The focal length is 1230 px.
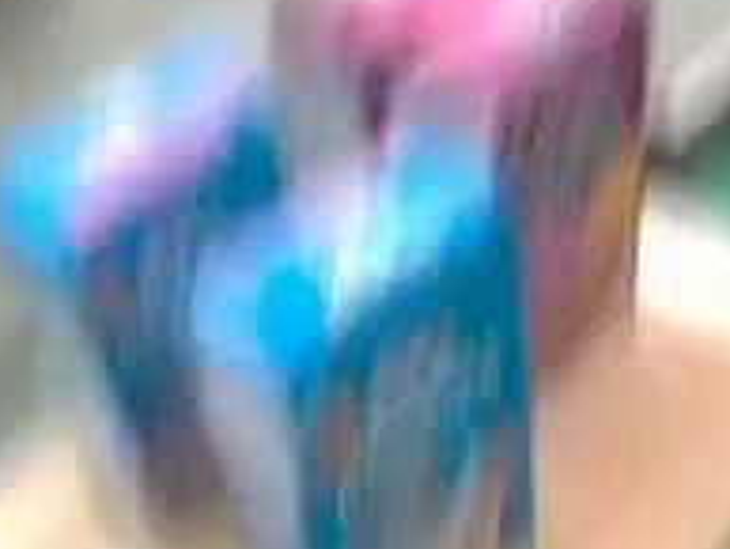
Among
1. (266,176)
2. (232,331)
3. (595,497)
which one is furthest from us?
(595,497)

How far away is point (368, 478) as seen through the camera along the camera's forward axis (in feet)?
0.933

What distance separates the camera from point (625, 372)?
411 mm

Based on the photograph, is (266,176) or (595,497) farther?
(595,497)

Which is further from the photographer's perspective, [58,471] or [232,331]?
[58,471]

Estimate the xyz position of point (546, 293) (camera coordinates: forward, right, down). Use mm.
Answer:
(376, 55, 6)

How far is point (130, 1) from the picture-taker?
109.59 inches

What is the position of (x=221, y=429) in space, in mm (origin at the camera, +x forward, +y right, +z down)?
(284, -34, 37)

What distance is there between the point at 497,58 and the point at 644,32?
51mm

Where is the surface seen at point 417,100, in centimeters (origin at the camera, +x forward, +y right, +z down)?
(33.5, 1.4, -4.6)

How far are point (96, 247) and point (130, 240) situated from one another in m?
0.010

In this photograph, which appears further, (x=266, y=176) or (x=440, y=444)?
(x=266, y=176)

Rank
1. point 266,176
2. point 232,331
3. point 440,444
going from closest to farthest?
point 232,331
point 440,444
point 266,176

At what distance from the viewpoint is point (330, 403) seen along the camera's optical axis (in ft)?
0.863

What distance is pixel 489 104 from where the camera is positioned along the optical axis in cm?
32.1

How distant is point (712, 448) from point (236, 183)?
6.73 inches

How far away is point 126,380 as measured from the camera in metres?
0.327

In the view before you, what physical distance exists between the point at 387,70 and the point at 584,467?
0.137 m

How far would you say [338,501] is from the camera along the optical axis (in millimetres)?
280

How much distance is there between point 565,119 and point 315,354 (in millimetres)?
126

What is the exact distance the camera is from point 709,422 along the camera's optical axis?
0.391 m

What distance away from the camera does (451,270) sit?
0.275 metres
